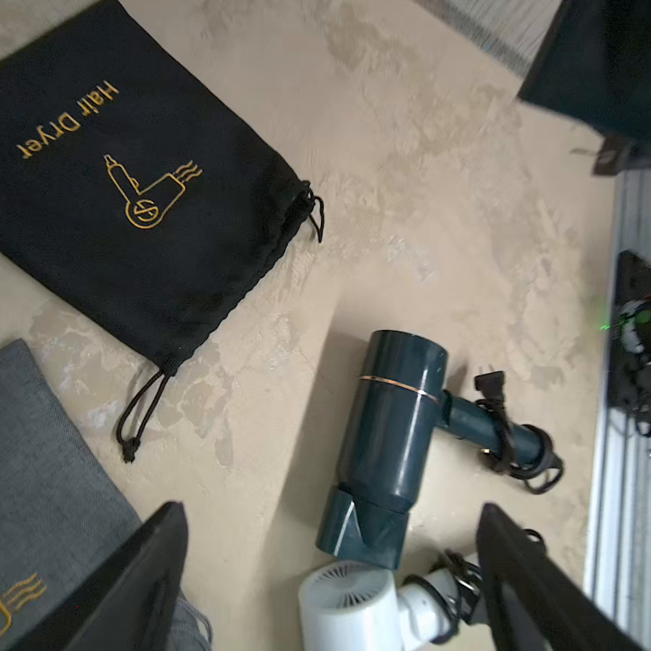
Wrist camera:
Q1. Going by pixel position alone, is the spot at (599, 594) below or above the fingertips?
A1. below

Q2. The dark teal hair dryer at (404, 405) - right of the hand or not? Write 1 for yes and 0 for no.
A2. 1

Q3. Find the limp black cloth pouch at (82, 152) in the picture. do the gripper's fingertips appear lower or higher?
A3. lower

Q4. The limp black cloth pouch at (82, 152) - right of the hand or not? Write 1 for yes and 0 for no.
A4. 0

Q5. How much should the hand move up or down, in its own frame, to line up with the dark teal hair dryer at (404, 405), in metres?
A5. 0.087 m down

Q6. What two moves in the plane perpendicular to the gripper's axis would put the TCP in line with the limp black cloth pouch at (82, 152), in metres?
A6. 0.198 m left, 0.066 m up

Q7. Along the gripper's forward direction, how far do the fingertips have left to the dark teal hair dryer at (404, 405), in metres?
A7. 0.148 m

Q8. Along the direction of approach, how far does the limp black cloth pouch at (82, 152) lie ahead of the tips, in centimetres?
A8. 24.9 cm

